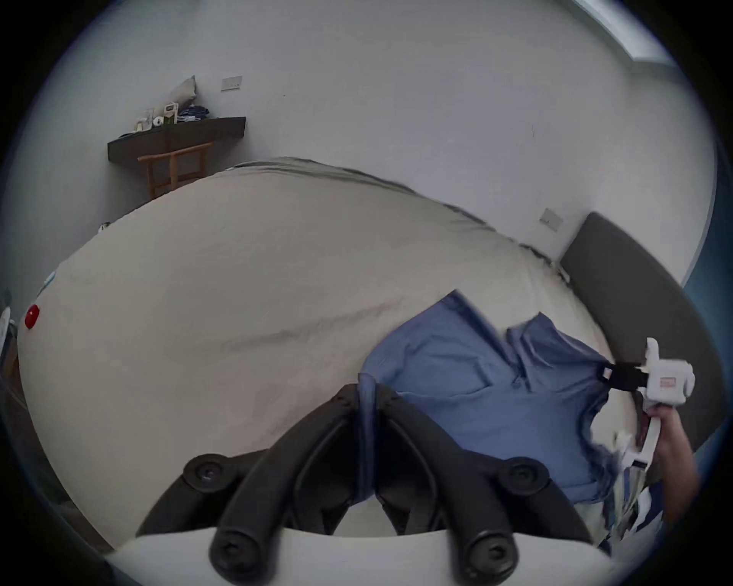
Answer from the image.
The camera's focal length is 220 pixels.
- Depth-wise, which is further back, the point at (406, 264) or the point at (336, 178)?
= point at (336, 178)
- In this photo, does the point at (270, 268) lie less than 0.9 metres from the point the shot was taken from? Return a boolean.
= True
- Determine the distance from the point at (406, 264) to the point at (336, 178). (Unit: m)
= 0.660
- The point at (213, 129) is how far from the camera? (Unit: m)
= 0.742
